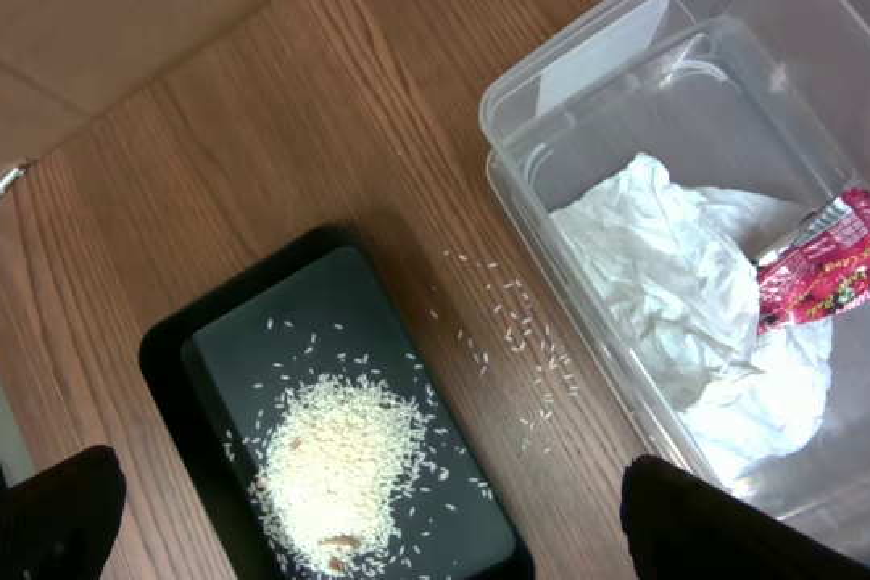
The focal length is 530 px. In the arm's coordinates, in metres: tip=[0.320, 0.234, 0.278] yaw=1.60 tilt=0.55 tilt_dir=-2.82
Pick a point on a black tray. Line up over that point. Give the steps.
Black tray: at (210, 348)
Spot straight below the gripper: (443, 367)
Offset right in the image ≈ -0.181 m
Offset up in the image ≈ 0.010 m
Image right, in the arm's axes = (cos(yaw), sin(yaw)) = (cos(1.60), sin(1.60)) = (-0.029, 1.000)
Image up, in the arm's axes = (-sin(yaw), cos(yaw)) = (-1.000, -0.029)
Move = offset right × image right + offset up × image up = -0.181 × (-0.029, 1.000) + 0.010 × (-1.000, -0.029) = (-0.005, -0.181) m
New position = tip + move = (0.320, 0.234) + (-0.005, -0.181) = (0.315, 0.053) m
Length of the move = √((-0.005)² + (-0.181)²) = 0.181 m
Lined up before the move (within 0.02 m)? 0.181 ≥ 0.02, so no
